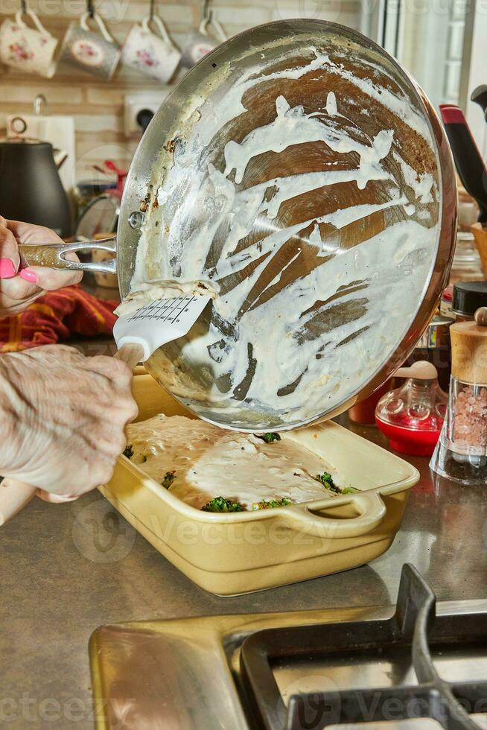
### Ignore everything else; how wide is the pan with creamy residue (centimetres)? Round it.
29 cm

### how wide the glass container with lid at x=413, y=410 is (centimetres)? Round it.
8 cm

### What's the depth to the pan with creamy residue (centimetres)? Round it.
87 cm

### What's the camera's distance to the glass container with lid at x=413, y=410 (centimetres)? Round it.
97 cm

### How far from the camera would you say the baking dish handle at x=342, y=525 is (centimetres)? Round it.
73 cm

